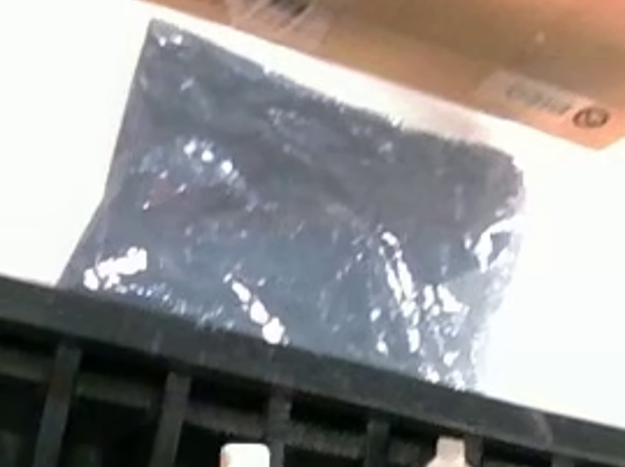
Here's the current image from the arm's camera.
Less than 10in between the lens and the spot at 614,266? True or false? False.
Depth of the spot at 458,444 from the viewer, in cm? 33.2cm.
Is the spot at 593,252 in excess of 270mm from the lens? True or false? True.
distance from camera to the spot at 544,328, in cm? 53.8cm.
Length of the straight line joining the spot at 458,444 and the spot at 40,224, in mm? 238mm.
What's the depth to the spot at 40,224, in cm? 45.1cm.
